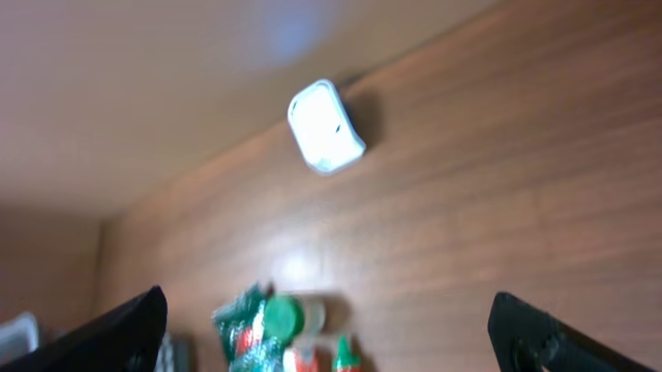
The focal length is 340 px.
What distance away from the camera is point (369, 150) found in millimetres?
575

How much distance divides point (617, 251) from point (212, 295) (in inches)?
26.11

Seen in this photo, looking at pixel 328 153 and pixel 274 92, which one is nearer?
pixel 328 153

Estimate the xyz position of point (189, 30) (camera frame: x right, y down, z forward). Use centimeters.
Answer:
(-19.4, -21.8, 46.9)

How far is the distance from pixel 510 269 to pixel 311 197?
0.335 metres

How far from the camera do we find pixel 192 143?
2.419ft

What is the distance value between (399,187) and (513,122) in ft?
0.600

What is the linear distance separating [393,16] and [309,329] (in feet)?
1.592

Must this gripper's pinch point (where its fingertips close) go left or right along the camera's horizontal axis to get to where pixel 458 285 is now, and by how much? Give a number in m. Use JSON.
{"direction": "right", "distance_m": 0.176}

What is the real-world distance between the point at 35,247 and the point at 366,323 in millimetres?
927

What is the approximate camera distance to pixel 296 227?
618 mm

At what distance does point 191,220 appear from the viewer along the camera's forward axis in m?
0.787

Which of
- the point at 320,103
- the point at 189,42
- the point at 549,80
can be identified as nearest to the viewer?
the point at 549,80

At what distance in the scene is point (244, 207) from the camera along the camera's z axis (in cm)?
70.3

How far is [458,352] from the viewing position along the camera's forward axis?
16.87 inches

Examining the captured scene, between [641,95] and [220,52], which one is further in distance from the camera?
[220,52]

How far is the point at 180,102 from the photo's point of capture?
0.608 metres

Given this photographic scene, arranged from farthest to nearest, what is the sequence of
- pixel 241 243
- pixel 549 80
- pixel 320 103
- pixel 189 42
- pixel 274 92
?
pixel 241 243, pixel 274 92, pixel 320 103, pixel 189 42, pixel 549 80

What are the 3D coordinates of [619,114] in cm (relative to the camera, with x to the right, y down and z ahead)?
(35.1, -8.5, 40.0)

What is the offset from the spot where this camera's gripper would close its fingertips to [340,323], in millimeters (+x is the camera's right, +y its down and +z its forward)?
(20, 183, 430)

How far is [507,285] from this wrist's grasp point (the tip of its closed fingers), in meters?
0.405

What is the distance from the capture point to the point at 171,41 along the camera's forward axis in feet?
1.576

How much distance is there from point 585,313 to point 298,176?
0.469m

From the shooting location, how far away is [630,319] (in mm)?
352

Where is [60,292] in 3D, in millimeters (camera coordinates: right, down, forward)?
(-722, 292, 896)

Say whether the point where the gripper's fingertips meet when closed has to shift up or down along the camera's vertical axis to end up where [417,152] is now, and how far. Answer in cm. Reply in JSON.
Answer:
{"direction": "up", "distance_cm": 8.6}
